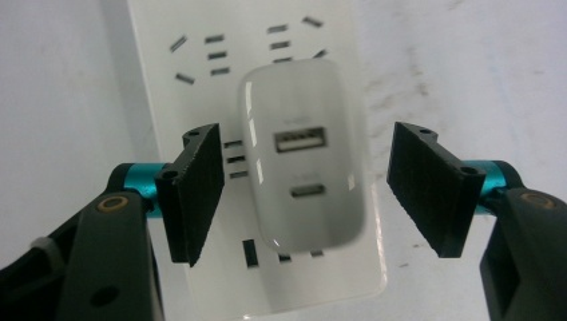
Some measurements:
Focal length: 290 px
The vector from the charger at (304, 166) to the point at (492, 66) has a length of 0.119 meters.
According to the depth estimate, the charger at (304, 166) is 0.109 meters from the camera.
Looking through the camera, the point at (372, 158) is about 0.151 meters away.
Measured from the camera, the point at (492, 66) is 0.149 meters away.
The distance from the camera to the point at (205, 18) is 0.113 meters.
